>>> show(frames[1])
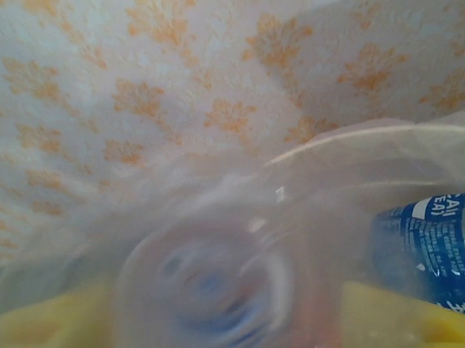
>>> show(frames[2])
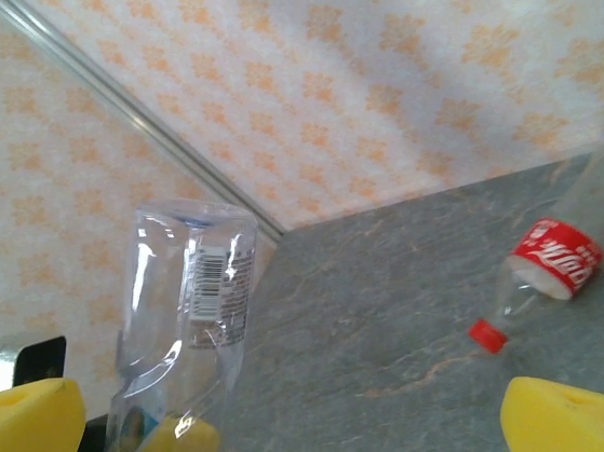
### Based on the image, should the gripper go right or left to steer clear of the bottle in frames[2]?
left

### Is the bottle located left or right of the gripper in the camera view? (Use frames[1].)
right

